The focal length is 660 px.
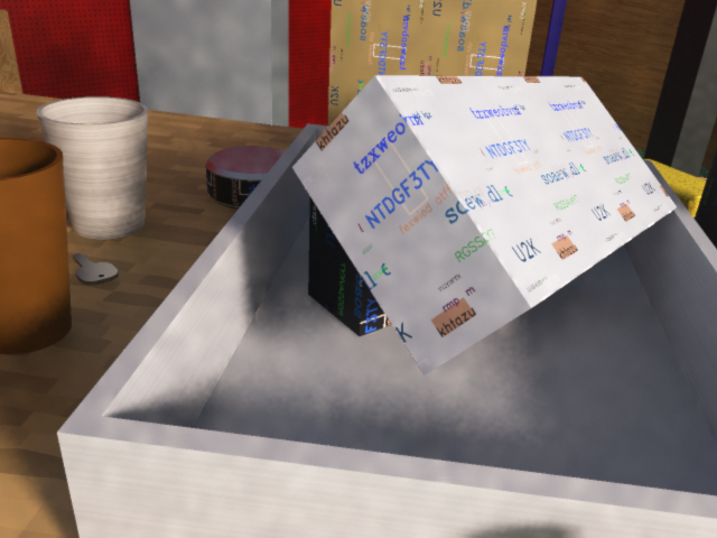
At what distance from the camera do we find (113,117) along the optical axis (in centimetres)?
55.2

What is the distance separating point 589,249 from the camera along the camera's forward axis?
1.052ft

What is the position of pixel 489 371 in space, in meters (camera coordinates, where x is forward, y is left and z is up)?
(0.401, -0.080, -0.063)

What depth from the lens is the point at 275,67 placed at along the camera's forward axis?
252.0cm

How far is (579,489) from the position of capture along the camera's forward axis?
224 mm

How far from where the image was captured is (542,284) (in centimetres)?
27.2

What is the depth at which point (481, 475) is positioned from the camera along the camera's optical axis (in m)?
0.228

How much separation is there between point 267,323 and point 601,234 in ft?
0.711

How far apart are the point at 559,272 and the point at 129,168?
14.05 inches

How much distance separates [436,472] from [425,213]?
0.348 feet

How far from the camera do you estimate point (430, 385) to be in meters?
0.387

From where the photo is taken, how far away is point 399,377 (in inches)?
15.45

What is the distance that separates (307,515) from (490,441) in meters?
0.138

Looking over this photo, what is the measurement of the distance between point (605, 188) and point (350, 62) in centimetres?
35.0

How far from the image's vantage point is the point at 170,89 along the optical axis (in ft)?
8.539

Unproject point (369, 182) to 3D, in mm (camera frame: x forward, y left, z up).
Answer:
(293, -5, 38)

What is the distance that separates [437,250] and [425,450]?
118mm

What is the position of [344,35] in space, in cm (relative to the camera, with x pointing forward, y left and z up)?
(64.2, 1.3, 22.5)
